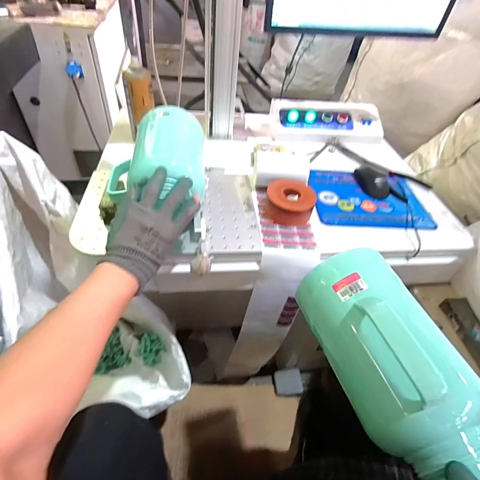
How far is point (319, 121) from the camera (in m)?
0.84
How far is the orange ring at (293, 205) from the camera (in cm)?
61.7
